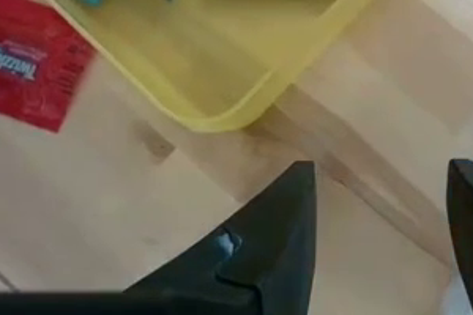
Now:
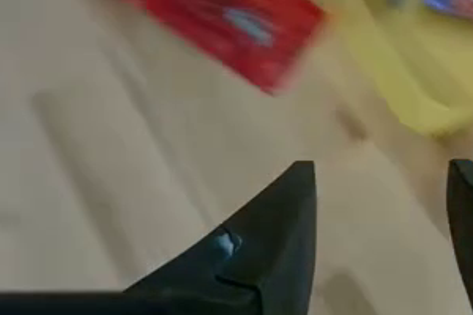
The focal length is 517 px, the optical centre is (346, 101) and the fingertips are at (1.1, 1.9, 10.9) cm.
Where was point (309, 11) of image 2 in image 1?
[71, 26]
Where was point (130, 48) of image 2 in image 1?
out of view
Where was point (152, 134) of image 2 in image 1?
out of view
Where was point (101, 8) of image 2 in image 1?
out of view
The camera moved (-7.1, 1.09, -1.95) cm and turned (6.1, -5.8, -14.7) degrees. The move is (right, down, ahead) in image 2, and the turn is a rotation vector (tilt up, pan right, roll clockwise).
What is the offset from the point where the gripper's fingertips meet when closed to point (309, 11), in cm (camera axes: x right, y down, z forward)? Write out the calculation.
In image 1: (71, 26)
Lens distortion: small
With the camera's turn undone = (71, 26) rotated by (-6.1, 5.8, 14.7) degrees = (157, 26)
Shift in x = 157 − 309 = -152 px
Pixels from centre = 157 − 346 = -189 px
Depth = (focal length × move right − pixels from centre × move ahead) ÷ shift = (517 × (-7.1) − (-189) × (-1.95)) ÷ (-152) = (-3670.7 − 368.55) ÷ (-152) = -4039.25 ÷ (-152) = 26.6 cm
Right of the camera = (x − centre x) × depth ÷ focal length = (309 − 346) × 26.6 ÷ 517 = -1.9 cm
Down from the camera = (y − centre y) × depth ÷ focal length = (11 − 101) × 26.6 ÷ 517 = -4.6 cm
Offset = (right, down, depth) − fingertips = (-1.9, -4.6, 26.6) − (1.1, 1.9, 10.9) = (-3.0, -6.5, 15.7) cm
Would the fingertips close on that exact spot? no
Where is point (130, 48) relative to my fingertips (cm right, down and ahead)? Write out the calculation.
In image 1: out of view, so can't triangulate
Depth ≈ 26.4 cm
Right of the camera = (x − centre x) × depth ÷ focal length = (130 − 346) × 26.4 ÷ 517 = -11.0 cm
Down from the camera = (y − centre y) × depth ÷ focal length = (48 − 101) × 26.4 ÷ 517 = -2.7 cm
Offset = (right, down, depth) − fingertips = (-11.0, -2.7, 26.4) − (1.1, 1.9, 10.9) = (-12.1, -4.6, 15.5) cm
Would the fingertips close on that exact spot? no
